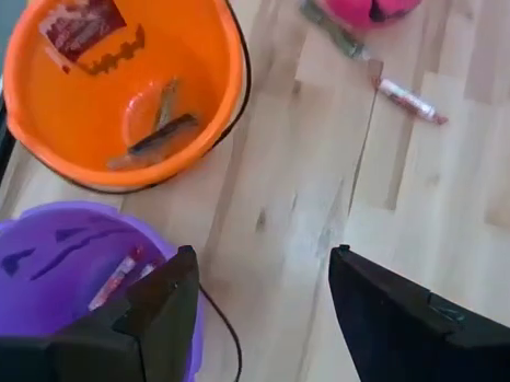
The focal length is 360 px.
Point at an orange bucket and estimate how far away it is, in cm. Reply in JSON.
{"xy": [44, 110], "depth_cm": 26.6}
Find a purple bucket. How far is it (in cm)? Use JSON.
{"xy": [0, 273], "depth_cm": 26.0}
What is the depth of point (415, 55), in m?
0.377
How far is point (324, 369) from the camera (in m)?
0.339
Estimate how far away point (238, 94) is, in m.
0.238
